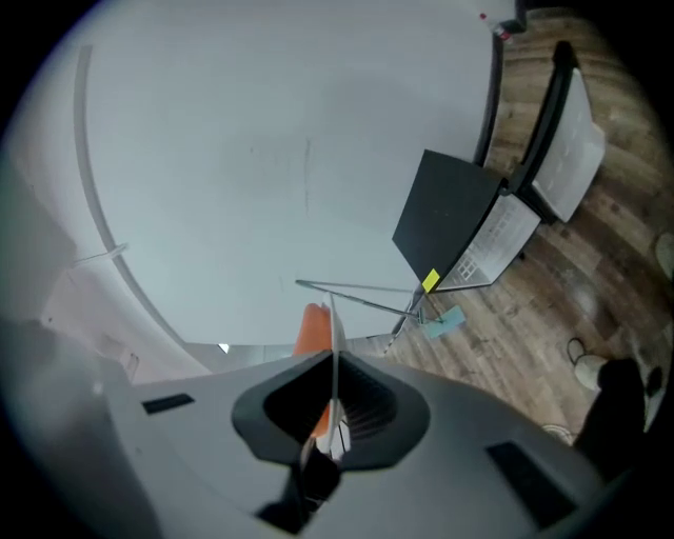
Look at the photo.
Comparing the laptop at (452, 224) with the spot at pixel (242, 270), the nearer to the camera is the laptop at (452, 224).
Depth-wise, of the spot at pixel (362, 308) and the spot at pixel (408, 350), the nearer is the spot at pixel (362, 308).
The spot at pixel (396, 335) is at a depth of 1484 mm.
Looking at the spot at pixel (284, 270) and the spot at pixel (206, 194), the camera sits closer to the spot at pixel (206, 194).
